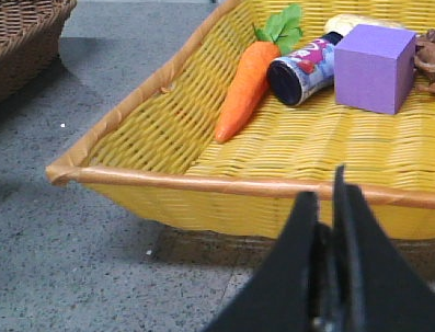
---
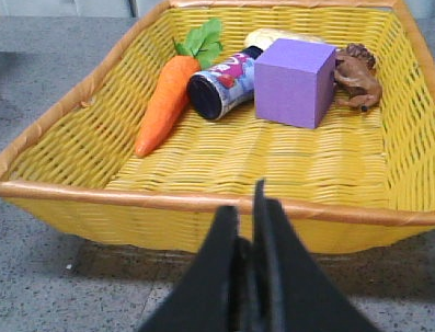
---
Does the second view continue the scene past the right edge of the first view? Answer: yes
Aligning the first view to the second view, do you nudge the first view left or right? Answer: left
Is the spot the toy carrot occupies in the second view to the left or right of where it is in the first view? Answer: left
